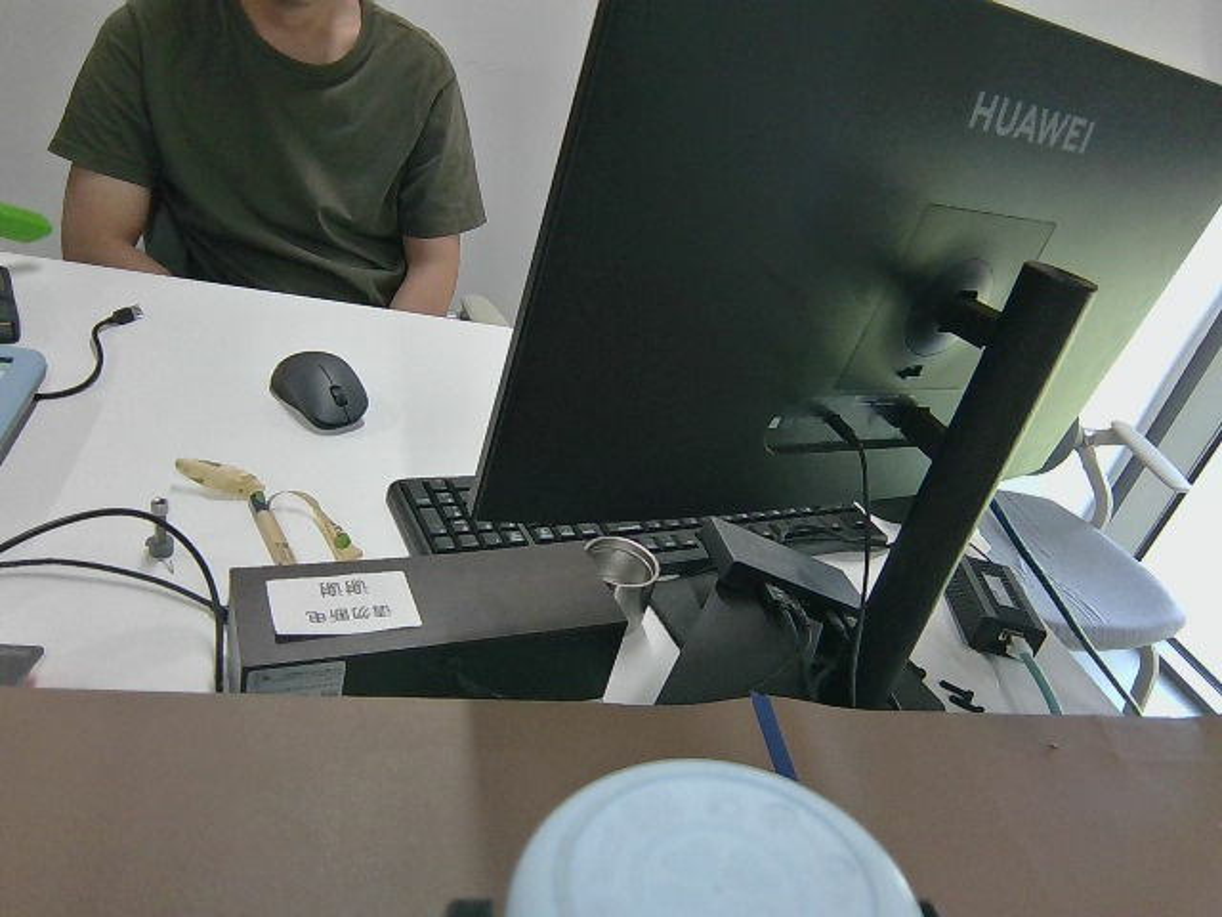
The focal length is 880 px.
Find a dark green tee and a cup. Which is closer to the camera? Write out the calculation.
Dark green tee: at (291, 170), depth ≈ 113.2 cm
Cup: at (625, 564), depth ≈ 65.3 cm
Compare the depths: 65.3 < 113.2
Closer to the camera: cup
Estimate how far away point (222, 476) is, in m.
0.669
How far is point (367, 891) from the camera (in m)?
0.332
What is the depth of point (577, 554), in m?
0.603
